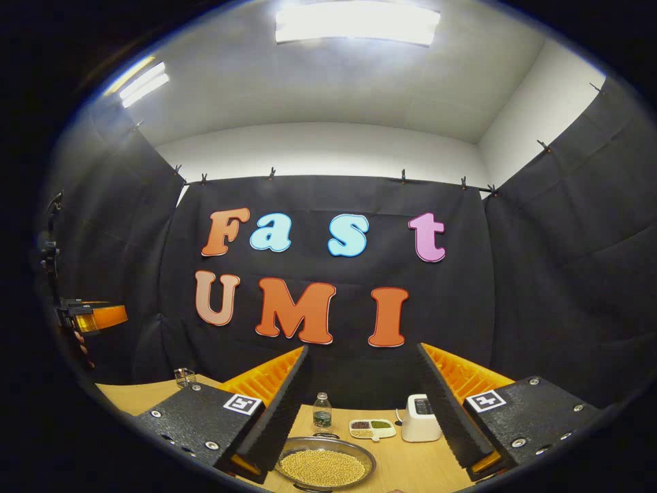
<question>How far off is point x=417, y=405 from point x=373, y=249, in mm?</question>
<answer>697</answer>
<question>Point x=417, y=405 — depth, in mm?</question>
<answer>478</answer>
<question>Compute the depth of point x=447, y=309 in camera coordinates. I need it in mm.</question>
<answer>760</answer>
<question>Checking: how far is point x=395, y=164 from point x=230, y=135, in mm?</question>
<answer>2026</answer>
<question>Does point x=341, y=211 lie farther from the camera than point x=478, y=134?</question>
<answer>nope</answer>
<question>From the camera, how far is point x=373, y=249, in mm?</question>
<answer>882</answer>
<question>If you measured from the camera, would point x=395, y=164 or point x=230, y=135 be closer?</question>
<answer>point x=395, y=164</answer>
